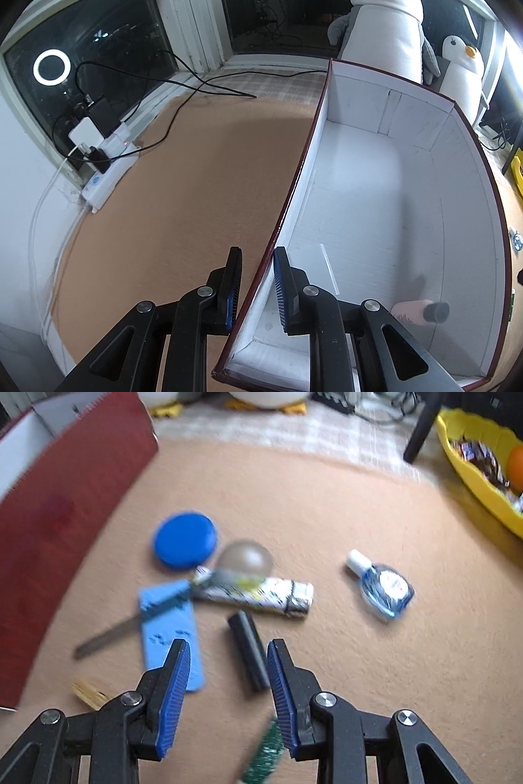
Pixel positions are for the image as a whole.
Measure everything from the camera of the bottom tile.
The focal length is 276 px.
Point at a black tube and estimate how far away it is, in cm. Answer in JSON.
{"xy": [249, 651], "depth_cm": 16.0}
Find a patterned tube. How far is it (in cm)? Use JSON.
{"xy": [258, 596], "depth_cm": 18.0}
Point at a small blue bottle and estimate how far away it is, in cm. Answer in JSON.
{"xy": [382, 587], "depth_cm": 16.3}
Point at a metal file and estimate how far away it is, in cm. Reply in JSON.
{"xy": [110, 634], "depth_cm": 18.7}
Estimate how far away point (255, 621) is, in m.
0.182
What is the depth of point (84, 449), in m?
0.189
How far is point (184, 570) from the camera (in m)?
0.208
